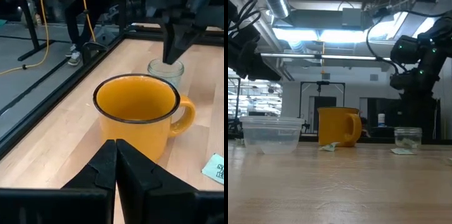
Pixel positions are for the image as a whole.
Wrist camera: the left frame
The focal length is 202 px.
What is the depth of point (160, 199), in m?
0.050
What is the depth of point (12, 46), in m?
3.421
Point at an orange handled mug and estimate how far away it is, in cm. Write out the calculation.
Location: (140, 115)
Endpoints: (94, 92), (184, 131)
Size in the image = √((184 − 94)² + (131 − 92)²) = 98 px
Real size ≈ 15.0 cm
Depth = focal length × real size ÷ size in the image = 202 × 15.0 ÷ 98 = 30.9 cm
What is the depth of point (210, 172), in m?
0.271
